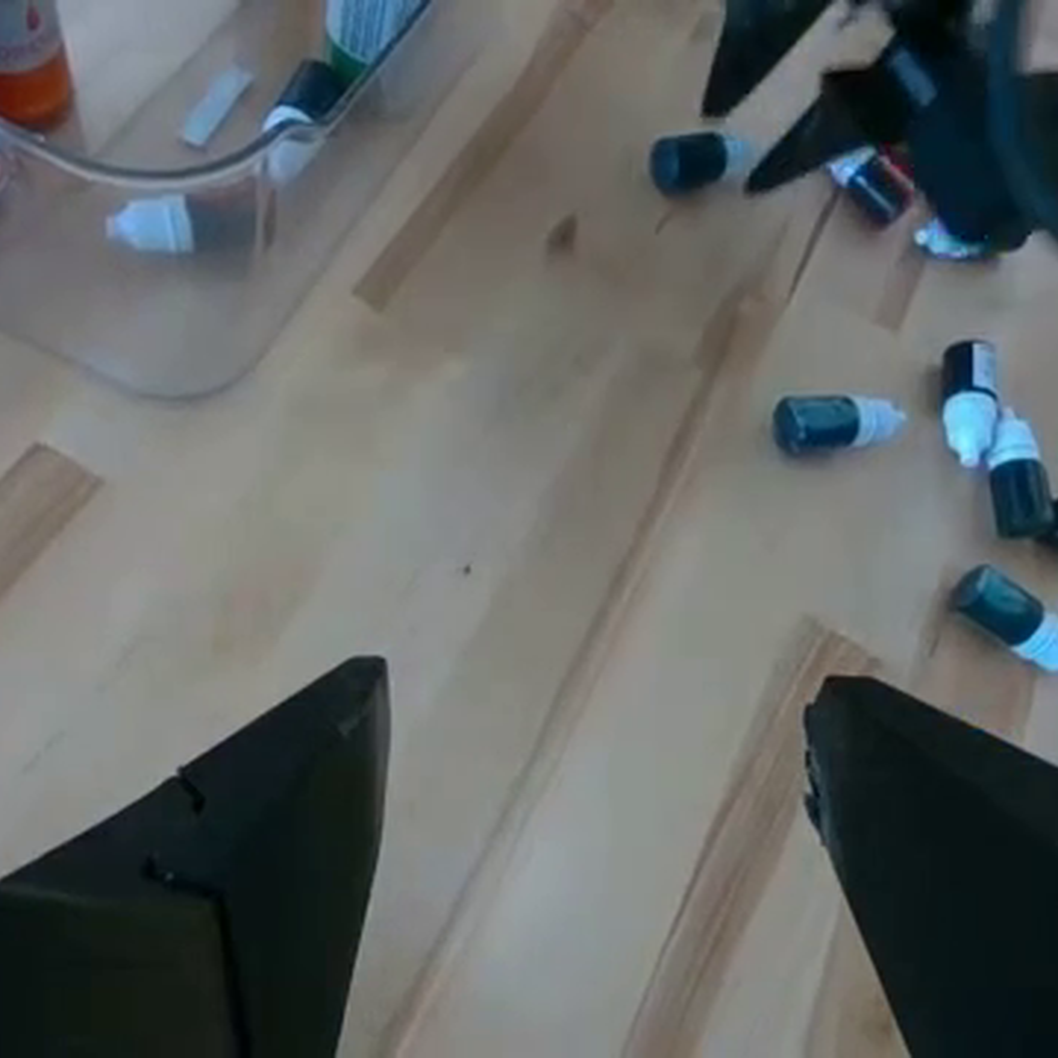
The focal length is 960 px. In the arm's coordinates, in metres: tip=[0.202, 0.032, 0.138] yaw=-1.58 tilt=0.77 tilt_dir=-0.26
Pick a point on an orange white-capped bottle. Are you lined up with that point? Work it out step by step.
Orange white-capped bottle: pixel (22, 92)
Going straight down, the gripper lands at: (423, 830)
Offset right in the image ≈ -0.133 m
Offset up in the image ≈ 0.208 m
Image right, in the arm's axes = (cos(yaw), sin(yaw)) = (cos(-1.58), sin(-1.58)) = (-0.009, -1.000)
Image up, in the arm's axes = (-sin(yaw), cos(yaw)) = (1.000, -0.009)
Move = offset right × image right + offset up × image up = -0.133 × (-0.009, -1.000) + 0.208 × (1.000, -0.009) = (0.209, 0.131) m
New position = tip + move = (0.202, 0.032) + (0.209, 0.131) = (0.411, 0.163) m
Distance to move = √(0.209² + 0.131²) = 0.247 m
Lined up (within 0.02 m)? 0.247 ≥ 0.02, so no
